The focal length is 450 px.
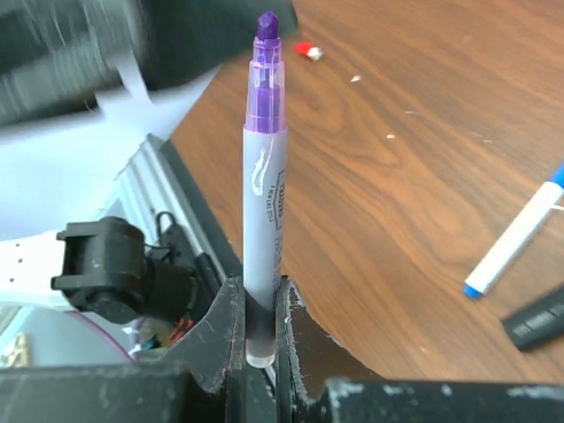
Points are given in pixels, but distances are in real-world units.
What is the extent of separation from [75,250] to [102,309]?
60 millimetres

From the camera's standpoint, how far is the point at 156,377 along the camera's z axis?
0.034 meters

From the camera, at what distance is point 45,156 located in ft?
2.108

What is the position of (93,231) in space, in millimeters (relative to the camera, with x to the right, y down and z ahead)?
(-173, 19, 408)

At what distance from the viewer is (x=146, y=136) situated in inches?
27.43

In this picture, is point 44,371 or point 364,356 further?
point 364,356

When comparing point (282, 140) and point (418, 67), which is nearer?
point (282, 140)

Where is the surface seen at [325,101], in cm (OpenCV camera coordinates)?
(4.5, -11.5, 48.4)

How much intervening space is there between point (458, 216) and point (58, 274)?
33.7 cm

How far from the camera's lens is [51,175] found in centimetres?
66.3

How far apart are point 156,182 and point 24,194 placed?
0.210 metres

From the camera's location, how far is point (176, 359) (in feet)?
0.263

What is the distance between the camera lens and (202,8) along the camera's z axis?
165 millimetres

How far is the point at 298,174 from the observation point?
0.472 meters

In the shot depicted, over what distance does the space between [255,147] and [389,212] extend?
295 mm

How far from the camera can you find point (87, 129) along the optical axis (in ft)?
2.127

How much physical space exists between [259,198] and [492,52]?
0.344 meters

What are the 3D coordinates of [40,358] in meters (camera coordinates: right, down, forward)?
(-0.377, 0.228, 0.676)

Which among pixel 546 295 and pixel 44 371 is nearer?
pixel 44 371

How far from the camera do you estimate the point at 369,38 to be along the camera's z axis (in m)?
0.475

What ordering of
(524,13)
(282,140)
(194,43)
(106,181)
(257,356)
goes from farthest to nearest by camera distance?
(106,181) > (524,13) > (194,43) > (257,356) > (282,140)

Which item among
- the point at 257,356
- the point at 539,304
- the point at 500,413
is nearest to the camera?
the point at 500,413

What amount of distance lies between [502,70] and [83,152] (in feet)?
1.829
